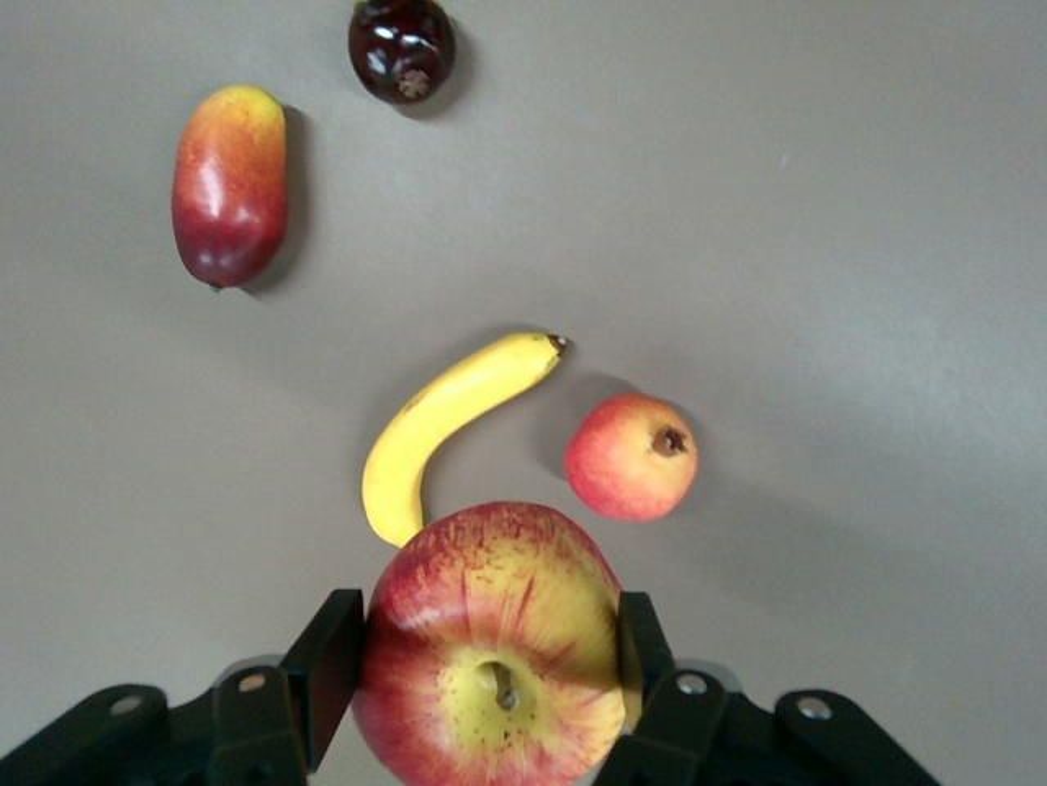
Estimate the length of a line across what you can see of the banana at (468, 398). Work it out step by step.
True size ≈ 16.5 cm
Endpoints: (368, 520), (523, 332)
Apparent size = √((523 - 368)² + (520 - 332)²) = 244 px
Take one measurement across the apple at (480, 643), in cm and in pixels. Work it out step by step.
True size ≈ 5.7 cm
Endpoints: (367, 643), (615, 643)
Apparent size = 615 - 367 = 248 px
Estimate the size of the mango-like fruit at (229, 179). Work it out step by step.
True size ≈ 11.6 cm
Endpoints: (229, 85), (229, 285)
Apparent size = 285 - 85 = 200 px
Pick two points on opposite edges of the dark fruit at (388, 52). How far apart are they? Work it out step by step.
True size ≈ 5.9 cm
Endpoints: (349, 52), (455, 52)
Apparent size = 455 - 349 = 106 px
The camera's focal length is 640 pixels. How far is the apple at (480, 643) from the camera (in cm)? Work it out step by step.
Distance from the camera = focal length × true size / apparent size = 640 × 5.7 / 248 = 14.7 cm
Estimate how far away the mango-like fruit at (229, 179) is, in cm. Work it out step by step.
Distance from the camera = focal length × true size / apparent size = 640 × 11.6 / 200 = 37.1 cm
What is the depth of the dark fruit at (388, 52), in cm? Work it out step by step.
Distance from the camera = focal length × true size / apparent size = 640 × 5.9 / 106 = 35.6 cm
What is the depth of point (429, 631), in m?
0.141
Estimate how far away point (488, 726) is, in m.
0.144
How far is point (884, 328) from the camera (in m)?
0.399
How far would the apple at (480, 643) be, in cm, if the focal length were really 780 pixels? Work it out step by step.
Distance from the camera = focal length × true size / apparent size = 780 × 5.7 / 248 = 17.9 cm
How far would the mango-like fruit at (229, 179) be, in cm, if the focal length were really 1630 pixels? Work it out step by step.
Distance from the camera = focal length × true size / apparent size = 1630 × 11.6 / 200 = 94.5 cm
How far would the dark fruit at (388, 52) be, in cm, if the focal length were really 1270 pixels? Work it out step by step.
Distance from the camera = focal length × true size / apparent size = 1270 × 5.9 / 106 = 70.7 cm
